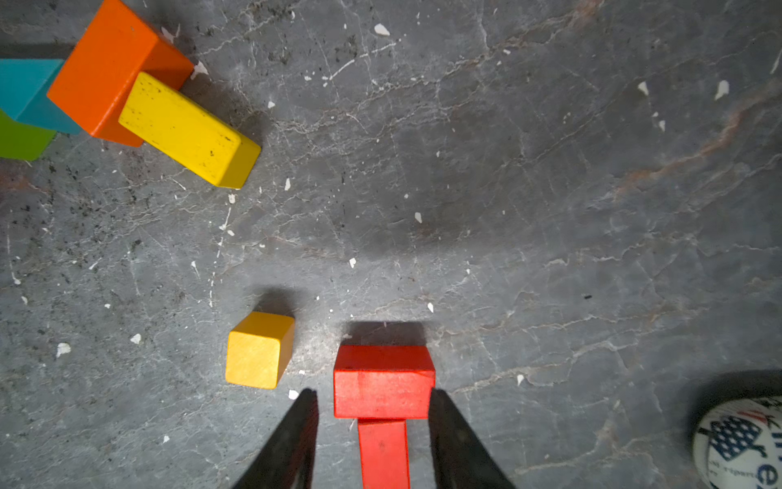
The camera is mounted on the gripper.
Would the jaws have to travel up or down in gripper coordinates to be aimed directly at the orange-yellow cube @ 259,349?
Down
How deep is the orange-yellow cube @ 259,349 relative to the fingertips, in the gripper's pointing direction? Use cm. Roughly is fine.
5 cm
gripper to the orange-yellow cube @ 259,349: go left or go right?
Left
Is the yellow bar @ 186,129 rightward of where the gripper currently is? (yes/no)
No
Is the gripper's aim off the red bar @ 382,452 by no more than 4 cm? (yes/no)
No
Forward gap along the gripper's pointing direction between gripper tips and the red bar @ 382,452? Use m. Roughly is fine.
0.03 m
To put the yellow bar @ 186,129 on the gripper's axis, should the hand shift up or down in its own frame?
Up
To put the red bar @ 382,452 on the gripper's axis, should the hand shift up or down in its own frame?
Down
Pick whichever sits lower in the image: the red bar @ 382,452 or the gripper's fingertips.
The red bar @ 382,452
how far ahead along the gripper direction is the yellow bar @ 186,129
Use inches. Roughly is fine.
3 in
